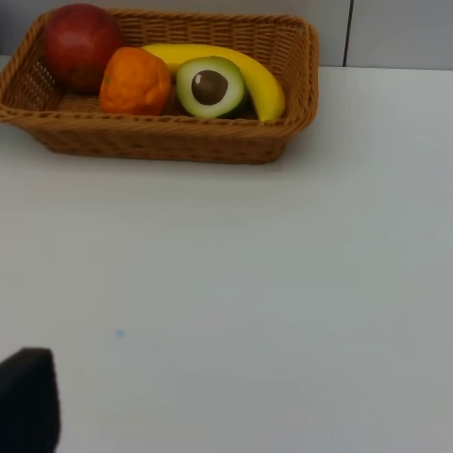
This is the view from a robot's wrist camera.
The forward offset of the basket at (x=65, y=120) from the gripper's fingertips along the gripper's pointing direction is 0.39 metres.
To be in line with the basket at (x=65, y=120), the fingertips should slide 0.17 metres to the left.
